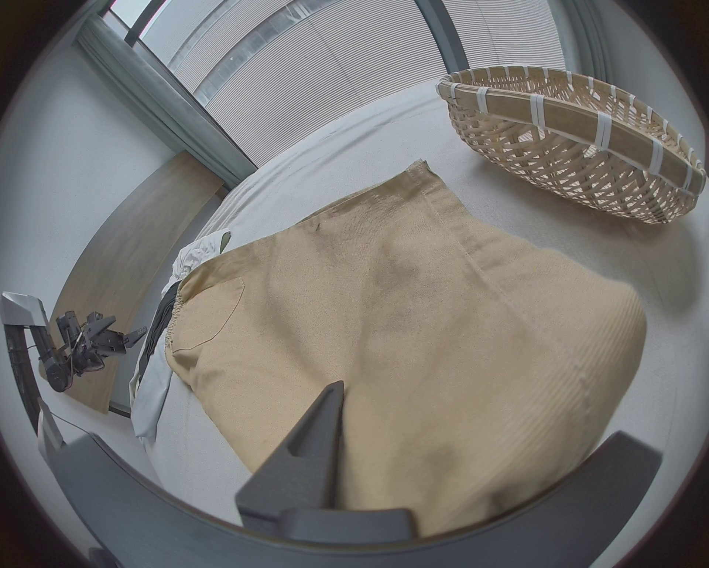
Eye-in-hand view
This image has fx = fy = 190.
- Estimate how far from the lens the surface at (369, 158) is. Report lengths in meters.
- about 0.278 metres
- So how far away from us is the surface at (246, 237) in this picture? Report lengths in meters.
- about 0.382 metres
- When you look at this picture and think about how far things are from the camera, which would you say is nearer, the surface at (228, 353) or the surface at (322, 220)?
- the surface at (228, 353)
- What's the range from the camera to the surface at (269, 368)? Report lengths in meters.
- about 0.148 metres
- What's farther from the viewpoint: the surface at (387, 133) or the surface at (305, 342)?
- the surface at (387, 133)
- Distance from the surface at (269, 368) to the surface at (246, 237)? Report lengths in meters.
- about 0.335 metres
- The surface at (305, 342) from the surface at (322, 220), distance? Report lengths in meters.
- about 0.155 metres
